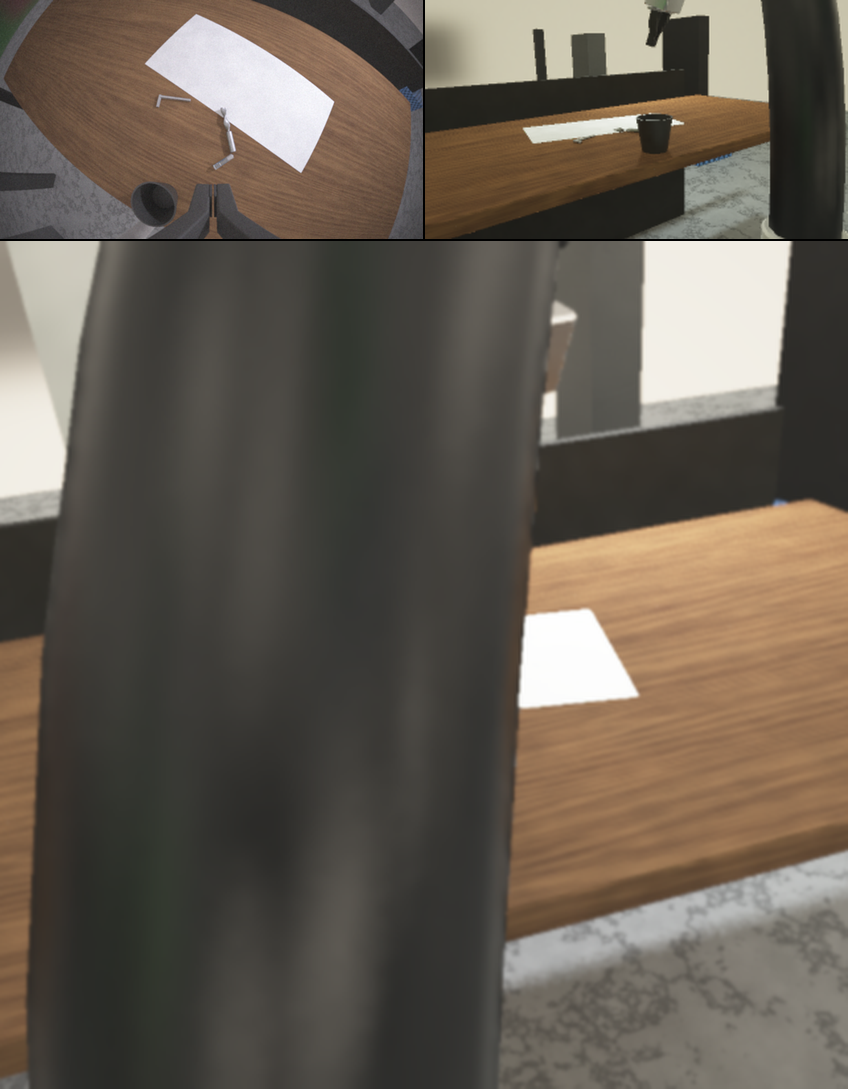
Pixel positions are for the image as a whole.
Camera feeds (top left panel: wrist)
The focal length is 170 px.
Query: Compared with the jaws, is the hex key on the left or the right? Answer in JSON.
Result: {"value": "left"}
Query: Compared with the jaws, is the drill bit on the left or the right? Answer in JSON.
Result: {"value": "right"}
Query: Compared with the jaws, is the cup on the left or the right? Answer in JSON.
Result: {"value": "left"}
